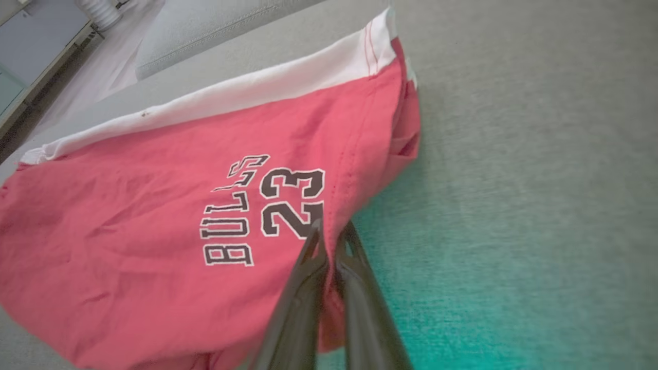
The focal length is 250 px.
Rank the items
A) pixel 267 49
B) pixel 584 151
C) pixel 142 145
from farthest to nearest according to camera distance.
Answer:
pixel 267 49
pixel 142 145
pixel 584 151

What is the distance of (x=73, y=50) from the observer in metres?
2.221

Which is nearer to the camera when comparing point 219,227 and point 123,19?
point 219,227

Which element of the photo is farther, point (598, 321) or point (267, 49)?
point (267, 49)

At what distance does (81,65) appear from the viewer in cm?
206.9

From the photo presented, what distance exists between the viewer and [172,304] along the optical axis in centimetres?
11.2

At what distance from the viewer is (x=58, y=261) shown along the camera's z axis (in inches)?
5.56

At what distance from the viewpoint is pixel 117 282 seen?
123 mm

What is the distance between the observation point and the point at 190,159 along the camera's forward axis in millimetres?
158

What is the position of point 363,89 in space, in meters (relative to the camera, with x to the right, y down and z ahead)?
(0.018, -0.061, 0.134)

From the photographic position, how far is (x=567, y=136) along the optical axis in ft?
0.364

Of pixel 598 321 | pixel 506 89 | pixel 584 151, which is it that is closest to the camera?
pixel 598 321

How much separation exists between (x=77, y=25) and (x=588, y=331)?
11.319 ft

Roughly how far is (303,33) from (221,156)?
159mm

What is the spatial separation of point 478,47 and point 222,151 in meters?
0.170

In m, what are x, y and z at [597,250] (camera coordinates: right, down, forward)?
(0.101, 0.017, 0.090)

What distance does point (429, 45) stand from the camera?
16.6 centimetres

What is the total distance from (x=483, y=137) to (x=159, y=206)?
174mm

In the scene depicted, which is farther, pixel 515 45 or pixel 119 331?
pixel 515 45

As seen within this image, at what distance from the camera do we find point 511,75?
13.5 cm

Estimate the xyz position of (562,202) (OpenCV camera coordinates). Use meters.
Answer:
(0.096, -0.001, 0.100)

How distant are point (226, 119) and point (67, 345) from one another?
15.0cm

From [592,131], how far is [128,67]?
7.265 feet
